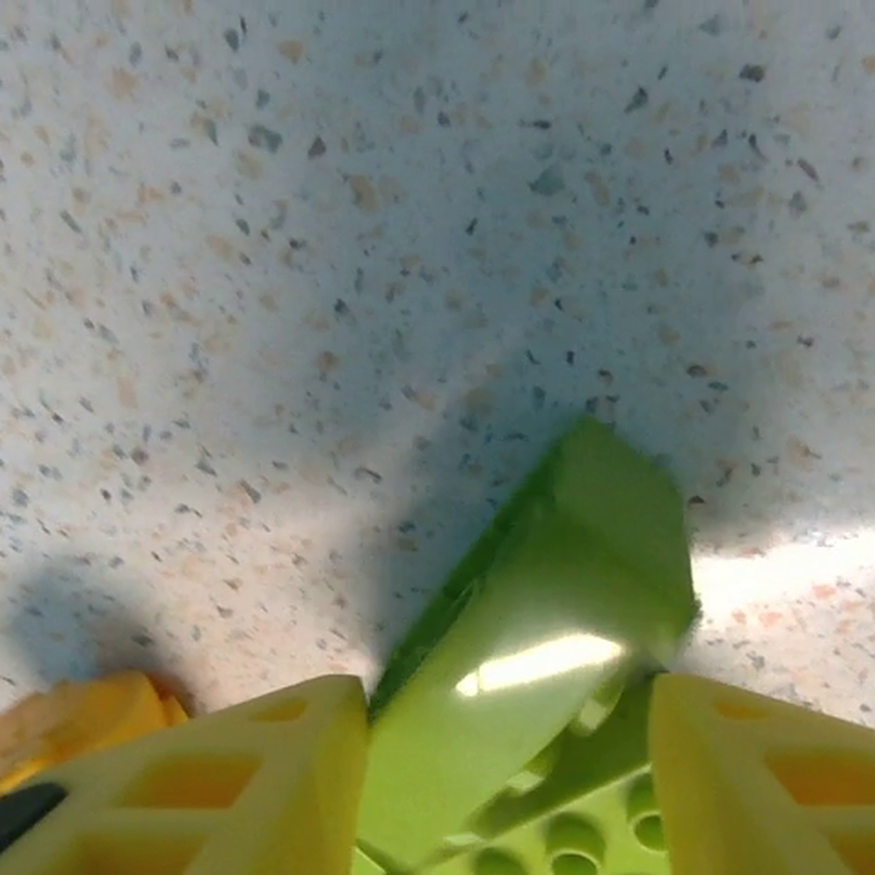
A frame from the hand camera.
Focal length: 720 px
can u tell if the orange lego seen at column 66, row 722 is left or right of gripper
Left

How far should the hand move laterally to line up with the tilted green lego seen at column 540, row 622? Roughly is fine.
4mm right

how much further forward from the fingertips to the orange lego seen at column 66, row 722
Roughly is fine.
20mm

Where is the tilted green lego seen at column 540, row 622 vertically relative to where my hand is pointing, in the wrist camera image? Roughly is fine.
15mm up

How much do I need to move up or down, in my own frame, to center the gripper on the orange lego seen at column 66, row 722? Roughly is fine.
25mm down

